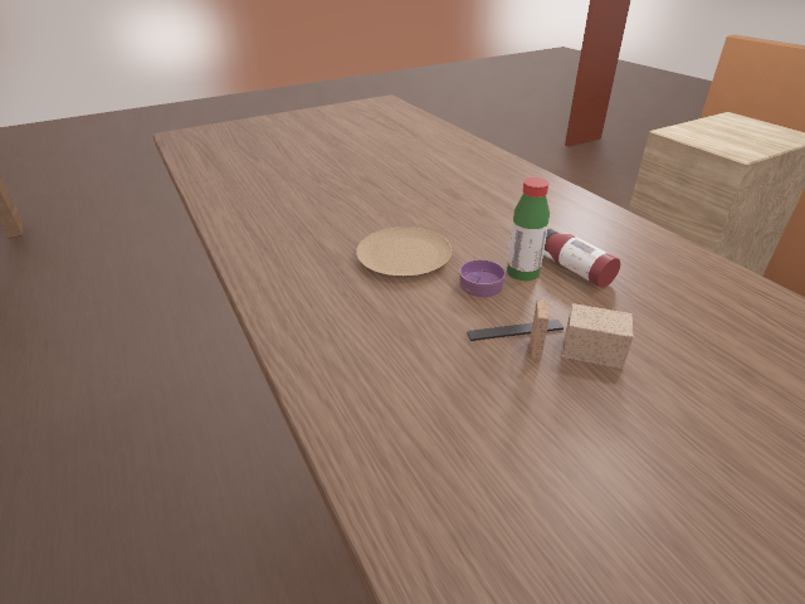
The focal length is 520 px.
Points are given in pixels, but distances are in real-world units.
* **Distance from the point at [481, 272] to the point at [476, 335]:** 0.133 m
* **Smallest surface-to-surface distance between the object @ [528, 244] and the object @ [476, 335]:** 0.089 m
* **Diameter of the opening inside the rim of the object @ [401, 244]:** 0.133 m
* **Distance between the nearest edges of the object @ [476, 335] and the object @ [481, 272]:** 0.064 m
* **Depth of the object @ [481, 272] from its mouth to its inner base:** 0.017 m
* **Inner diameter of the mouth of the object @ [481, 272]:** 0.056 m
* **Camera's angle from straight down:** 54°
